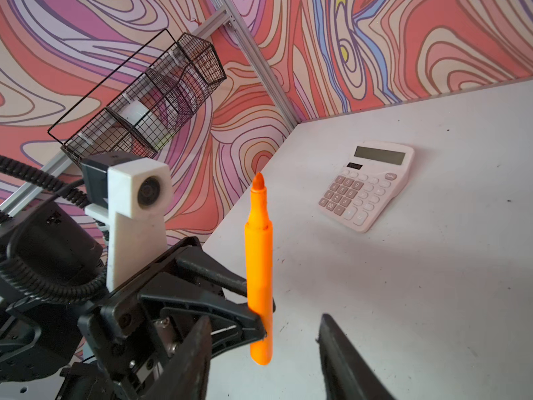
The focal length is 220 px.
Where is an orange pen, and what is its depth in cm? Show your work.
Location: (259, 239)
Edge pixels: (246, 269), (272, 268)
Span in the image = sqrt((272 - 246)^2 + (269 - 268)^2) = 26 px
True span: about 1.4 cm
Depth = focal length * true span / span in the image = 220 * 1.4 / 26 = 11.8 cm
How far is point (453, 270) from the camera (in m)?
0.246
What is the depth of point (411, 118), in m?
0.442
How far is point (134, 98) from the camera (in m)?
0.543
